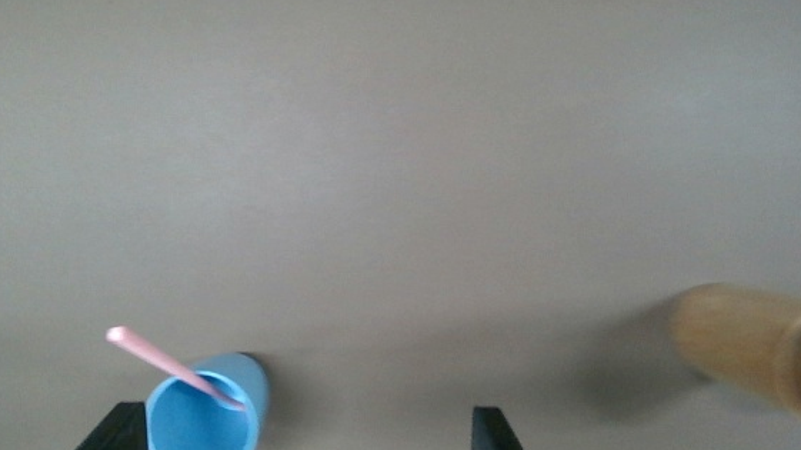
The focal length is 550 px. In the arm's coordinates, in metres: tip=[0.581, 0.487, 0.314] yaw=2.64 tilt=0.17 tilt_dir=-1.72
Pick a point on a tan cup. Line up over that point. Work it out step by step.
Tan cup: pixel (740, 336)
Spot straight below the gripper: (358, 300)
Offset right in the image ≈ 0.279 m
Offset up in the image ≈ -0.020 m
Image right, in the arm's axes = (cos(yaw), sin(yaw)) = (cos(2.64), sin(2.64)) = (-0.877, 0.481)
Image up, in the arm's axes = (-sin(yaw), cos(yaw)) = (-0.481, -0.877)
Move = offset right × image right + offset up × image up = 0.279 × (-0.877, 0.481) + (-0.020) × (-0.481, -0.877) = (-0.235, 0.152) m
New position = tip + move = (0.581, 0.487) + (-0.235, 0.152) = (0.346, 0.639) m
Length of the move = √((-0.235)² + 0.152²) = 0.280 m
Lined up to begin with (within 0.02 m)? 0.280 ≥ 0.02, so no
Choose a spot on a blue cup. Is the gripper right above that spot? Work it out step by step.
Blue cup: pixel (203, 440)
Spot straight below the gripper: (358, 300)
Offset right in the image ≈ -0.115 m
Offset up in the image ≈ -0.096 m
Image right, in the arm's axes = (cos(yaw), sin(yaw)) = (cos(2.64), sin(2.64)) = (-0.877, 0.481)
Image up, in the arm's axes = (-sin(yaw), cos(yaw)) = (-0.481, -0.877)
Move = offset right × image right + offset up × image up = -0.115 × (-0.877, 0.481) + (-0.096) × (-0.481, -0.877) = (0.147, 0.029) m
New position = tip + move = (0.581, 0.487) + (0.147, 0.029) = (0.728, 0.516) m
Length of the move = √(0.147² + 0.029²) = 0.150 m
Lined up (within 0.02 m)? 0.150 ≥ 0.02, so no
